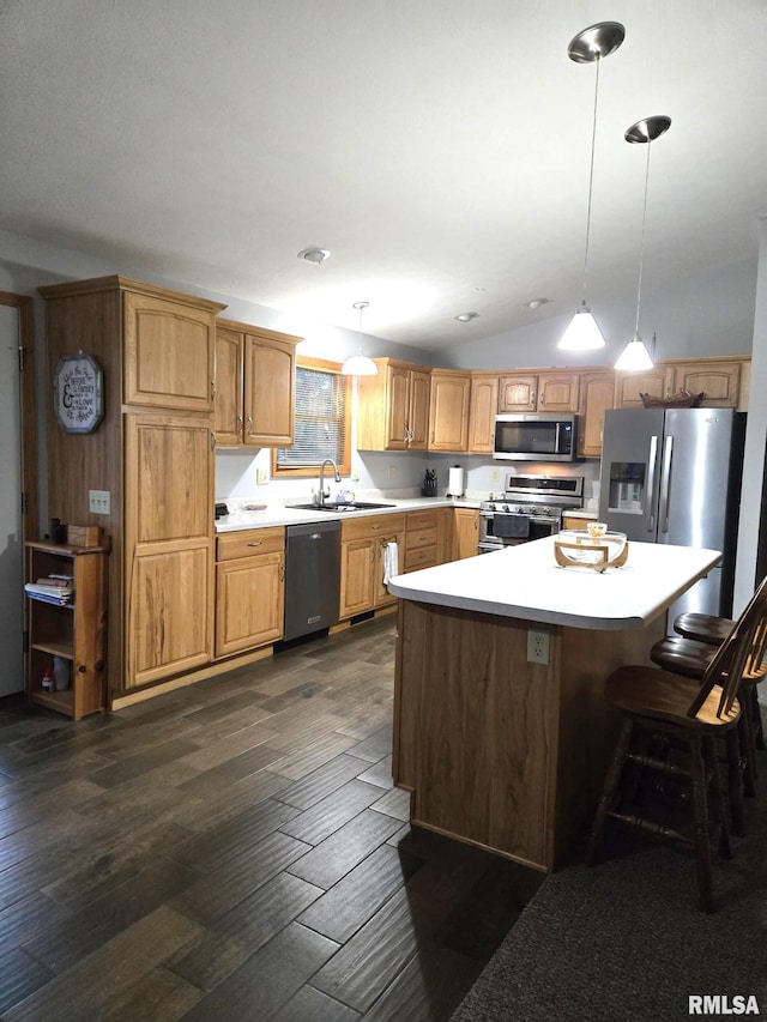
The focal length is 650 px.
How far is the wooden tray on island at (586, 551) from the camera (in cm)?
268.0
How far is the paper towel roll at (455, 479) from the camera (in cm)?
650.0
